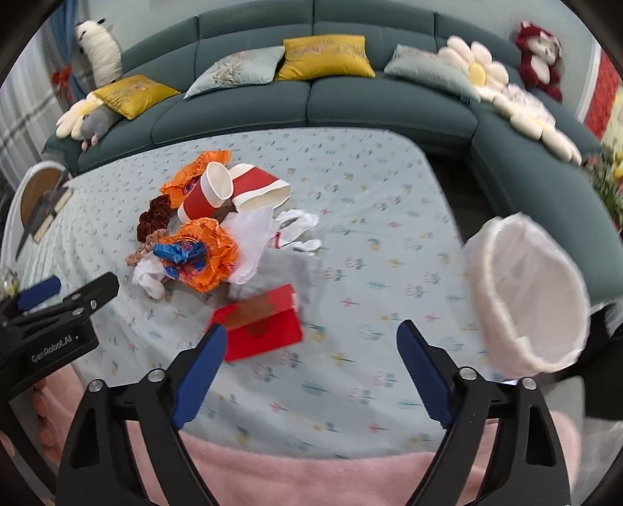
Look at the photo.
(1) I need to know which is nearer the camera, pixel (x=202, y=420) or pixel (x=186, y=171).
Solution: pixel (x=202, y=420)
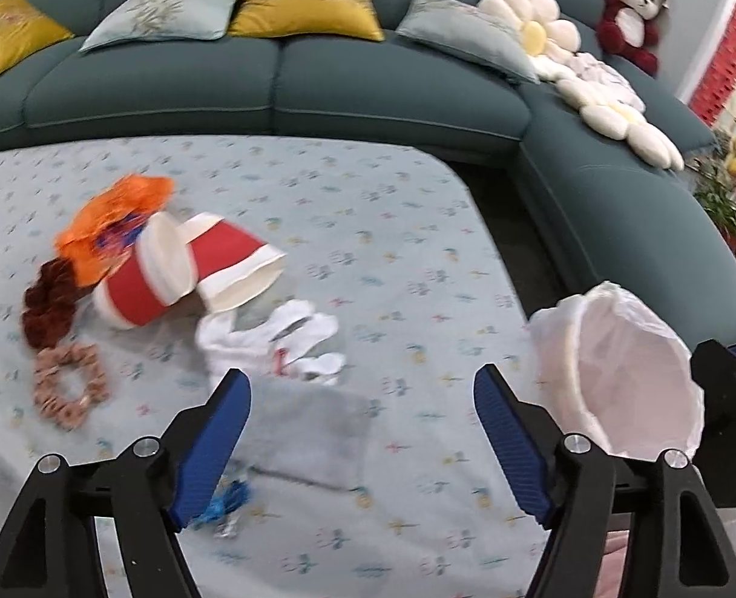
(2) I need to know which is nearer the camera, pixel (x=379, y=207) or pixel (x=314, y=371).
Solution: pixel (x=314, y=371)
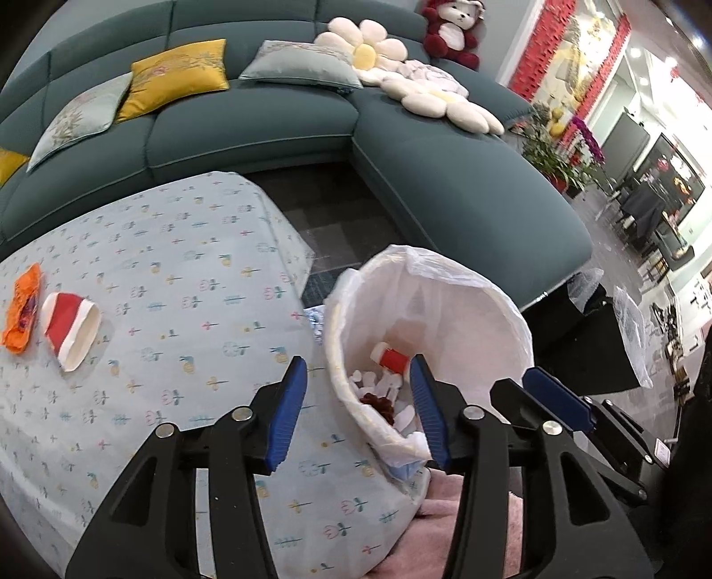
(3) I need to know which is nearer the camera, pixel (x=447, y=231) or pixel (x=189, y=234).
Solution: pixel (x=189, y=234)
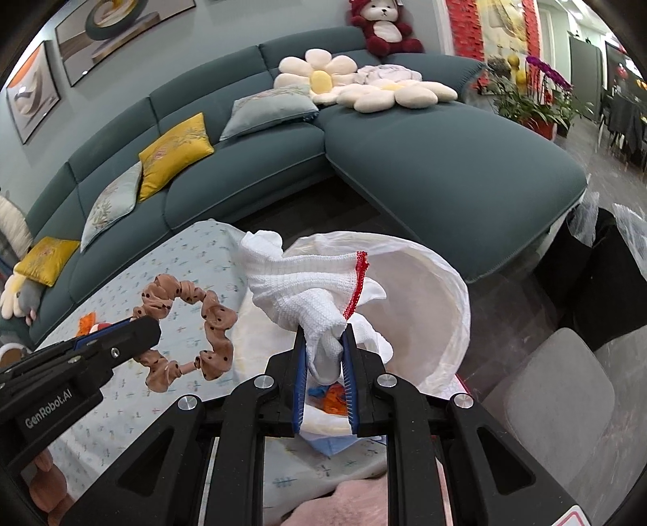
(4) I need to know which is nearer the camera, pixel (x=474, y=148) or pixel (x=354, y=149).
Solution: pixel (x=474, y=148)
